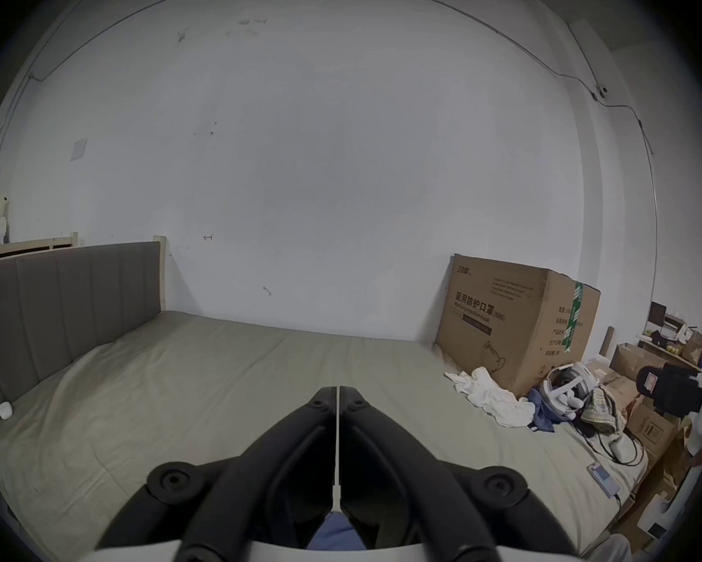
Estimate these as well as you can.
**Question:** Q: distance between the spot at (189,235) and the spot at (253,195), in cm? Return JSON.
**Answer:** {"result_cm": 39.2}

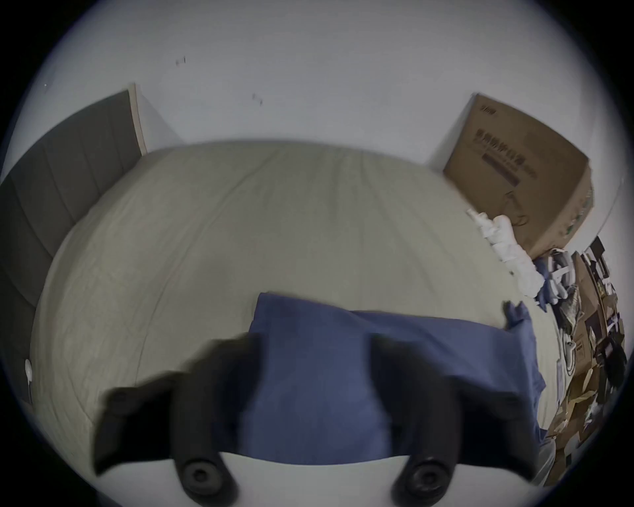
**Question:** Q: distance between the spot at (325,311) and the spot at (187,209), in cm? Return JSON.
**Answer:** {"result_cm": 33.8}

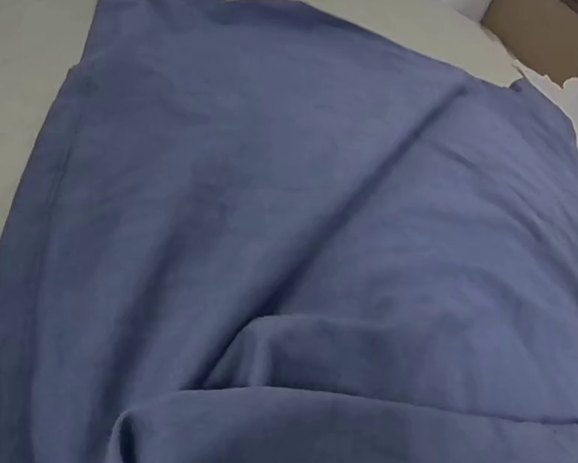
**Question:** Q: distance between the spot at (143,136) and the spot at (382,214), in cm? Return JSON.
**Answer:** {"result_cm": 13.2}

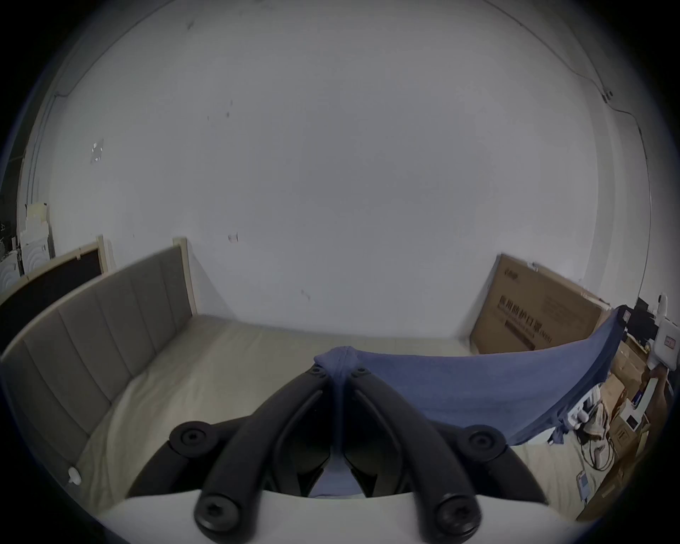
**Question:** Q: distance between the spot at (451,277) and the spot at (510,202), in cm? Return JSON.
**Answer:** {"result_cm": 50.7}

